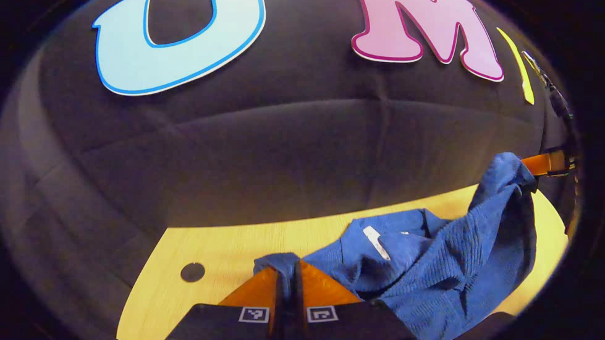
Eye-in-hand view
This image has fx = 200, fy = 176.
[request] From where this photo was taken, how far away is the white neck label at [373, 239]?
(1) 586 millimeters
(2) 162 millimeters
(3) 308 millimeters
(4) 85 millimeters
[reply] (3)
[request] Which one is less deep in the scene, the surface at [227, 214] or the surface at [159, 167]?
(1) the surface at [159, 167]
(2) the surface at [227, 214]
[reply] (1)
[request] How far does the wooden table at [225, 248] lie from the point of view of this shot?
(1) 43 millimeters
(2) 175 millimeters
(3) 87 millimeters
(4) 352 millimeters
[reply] (4)
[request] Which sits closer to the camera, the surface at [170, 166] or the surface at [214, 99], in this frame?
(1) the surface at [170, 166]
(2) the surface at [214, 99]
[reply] (2)
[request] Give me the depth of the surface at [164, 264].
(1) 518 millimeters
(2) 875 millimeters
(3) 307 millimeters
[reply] (3)
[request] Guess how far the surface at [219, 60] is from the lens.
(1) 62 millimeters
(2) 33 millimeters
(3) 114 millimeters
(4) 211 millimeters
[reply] (4)
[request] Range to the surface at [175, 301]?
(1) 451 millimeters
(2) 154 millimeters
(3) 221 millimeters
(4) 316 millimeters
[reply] (3)
